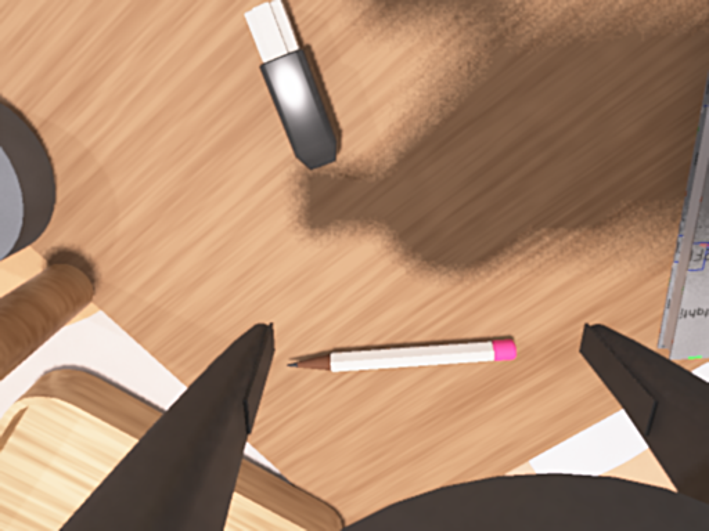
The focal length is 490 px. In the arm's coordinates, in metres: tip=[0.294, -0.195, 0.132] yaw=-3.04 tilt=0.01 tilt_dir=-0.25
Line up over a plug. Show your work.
Plug: at (294, 86)
Going straight down, the gripper lands at: (404, 243)
Offset right in the image ≈ -0.037 m
Offset up in the image ≈ 0.057 m
Image right, in the arm's axes = (cos(yaw), sin(yaw)) = (cos(-3.04), sin(-3.04)) = (-0.995, -0.101)
Image up, in the arm's axes = (-sin(yaw), cos(yaw)) = (0.101, -0.995)
Move = offset right × image right + offset up × image up = -0.037 × (-0.995, -0.101) + 0.057 × (0.101, -0.995) = (0.043, -0.053) m
New position = tip + move = (0.294, -0.195) + (0.043, -0.053) = (0.337, -0.248) m
Length of the move = √(0.043² + (-0.053)²) = 0.068 m
Already lined up (within 0.02 m)? 0.068 ≥ 0.02, so no
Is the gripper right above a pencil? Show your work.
Pencil: at (411, 356)
Going straight down, the gripper lands at: (404, 243)
Offset right in the image ≈ 0.004 m
Offset up in the image ≈ -0.046 m
Image right, in the arm's axes = (cos(yaw), sin(yaw)) = (cos(-3.04), sin(-3.04)) = (-0.995, -0.101)
Image up, in the arm's axes = (-sin(yaw), cos(yaw)) = (0.101, -0.995)
Move = offset right × image right + offset up × image up = 0.004 × (-0.995, -0.101) + (-0.046) × (0.101, -0.995) = (-0.009, 0.045) m
New position = tip + move = (0.294, -0.195) + (-0.009, 0.045) = (0.285, -0.150) m
Length of the move = √((-0.009)² + 0.045²) = 0.046 m
Lined up (within 0.02 m)? 0.046 ≥ 0.02, so no
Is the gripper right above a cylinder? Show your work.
Cylinder: at (39, 311)
Going straight down, the gripper lands at: (404, 243)
Offset right in the image ≈ -0.125 m
Offset up in the image ≈ -0.013 m
Image right, in the arm's axes = (cos(yaw), sin(yaw)) = (cos(-3.04), sin(-3.04)) = (-0.995, -0.101)
Image up, in the arm's axes = (-sin(yaw), cos(yaw)) = (0.101, -0.995)
Move = offset right × image right + offset up × image up = -0.125 × (-0.995, -0.101) + (-0.013) × (0.101, -0.995) = (0.123, 0.026) m
New position = tip + move = (0.294, -0.195) + (0.123, 0.026) = (0.417, -0.169) m
Length of the move = √(0.123² + 0.026²) = 0.126 m
Lined up (within 0.02 m)? 0.126 ≥ 0.02, so no
